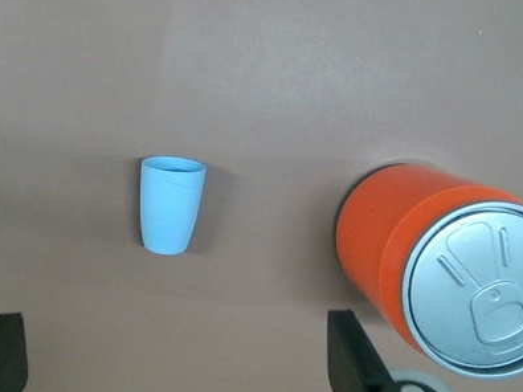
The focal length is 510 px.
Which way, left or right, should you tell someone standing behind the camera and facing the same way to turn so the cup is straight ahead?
left
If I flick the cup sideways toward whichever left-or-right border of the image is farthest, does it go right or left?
right
